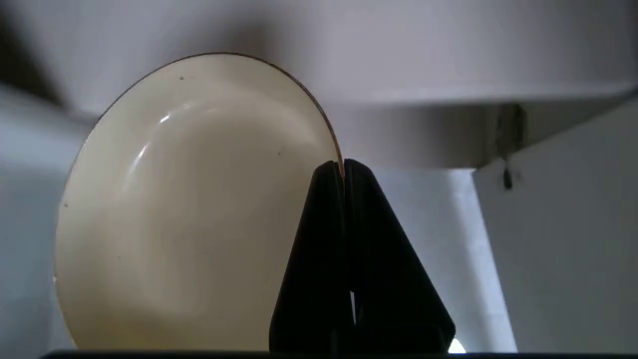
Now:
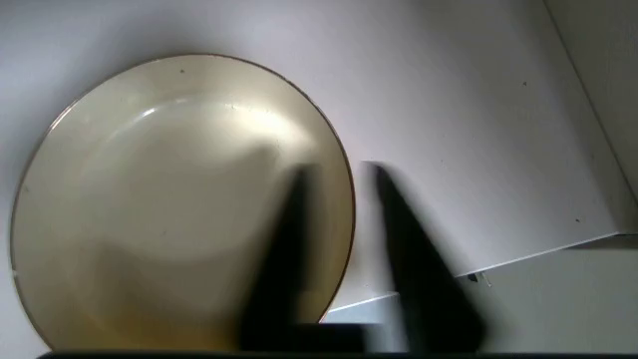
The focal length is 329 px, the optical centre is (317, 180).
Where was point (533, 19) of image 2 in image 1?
out of view
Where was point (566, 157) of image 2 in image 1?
[616, 30]
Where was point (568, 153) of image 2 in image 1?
[619, 27]
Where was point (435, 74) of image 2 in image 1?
out of view
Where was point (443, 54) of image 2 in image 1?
out of view
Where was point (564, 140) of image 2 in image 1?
[620, 16]
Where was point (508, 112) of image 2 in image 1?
out of view
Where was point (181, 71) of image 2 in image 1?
moved
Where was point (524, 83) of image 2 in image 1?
out of view
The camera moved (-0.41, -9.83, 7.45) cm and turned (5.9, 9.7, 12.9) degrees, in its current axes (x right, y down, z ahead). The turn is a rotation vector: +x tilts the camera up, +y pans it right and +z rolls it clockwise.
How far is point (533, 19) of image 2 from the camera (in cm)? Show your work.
In image 1: out of view, so can't triangulate
Depth ≈ 19.4 cm
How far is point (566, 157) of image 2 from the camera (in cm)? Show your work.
In image 1: (616, 30)
Lens distortion: small
Without the rotation = (616, 30) rotated by (-5.9, -9.7, -12.9) degrees = (488, 36)
Parallax in y = 36 - 157 = -121 px
Pixels from centre = 36 - 180 = -144 px
Depth = (focal length * move down - pixels from centre * move ahead) / parallax = (329 * (-9.83) - (-144) * 7.45) / (-121) = (-3234.07 - (-1072.8)) / (-121) = -2161.27 / (-121) = 17.9 cm
